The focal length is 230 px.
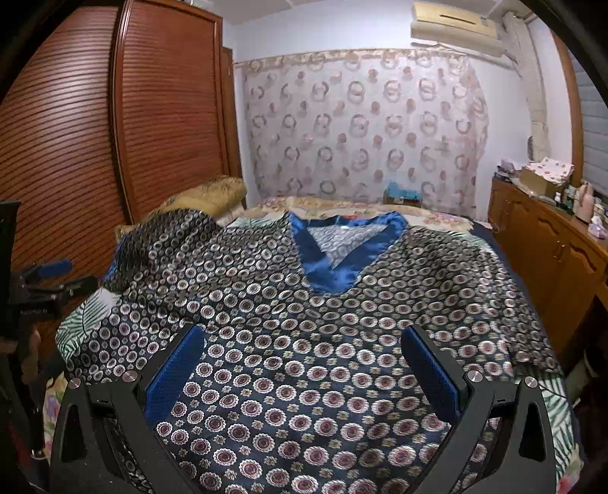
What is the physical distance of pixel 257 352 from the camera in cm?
23.5

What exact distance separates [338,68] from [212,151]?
4.686 ft

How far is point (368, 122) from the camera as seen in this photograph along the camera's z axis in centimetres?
185.2

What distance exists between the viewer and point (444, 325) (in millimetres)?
234

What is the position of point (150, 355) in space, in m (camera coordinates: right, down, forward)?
(-0.198, 0.124, 0.238)

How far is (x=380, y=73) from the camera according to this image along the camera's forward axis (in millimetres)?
1569

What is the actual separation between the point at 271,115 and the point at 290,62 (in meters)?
0.61

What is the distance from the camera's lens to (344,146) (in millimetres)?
2034

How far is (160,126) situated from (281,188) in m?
1.66

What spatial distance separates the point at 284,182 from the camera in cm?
242.1

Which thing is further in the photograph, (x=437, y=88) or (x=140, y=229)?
(x=437, y=88)

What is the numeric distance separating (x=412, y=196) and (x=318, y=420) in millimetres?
2055

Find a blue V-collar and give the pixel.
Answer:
[334,262]

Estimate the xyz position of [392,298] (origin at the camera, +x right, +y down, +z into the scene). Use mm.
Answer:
(112, 53, 298)

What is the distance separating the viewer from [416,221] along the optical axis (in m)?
1.27

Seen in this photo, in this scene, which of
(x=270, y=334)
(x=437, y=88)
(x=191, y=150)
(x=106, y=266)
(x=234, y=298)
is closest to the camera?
(x=270, y=334)

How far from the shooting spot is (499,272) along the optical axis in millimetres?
279

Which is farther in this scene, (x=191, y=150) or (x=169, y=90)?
(x=191, y=150)
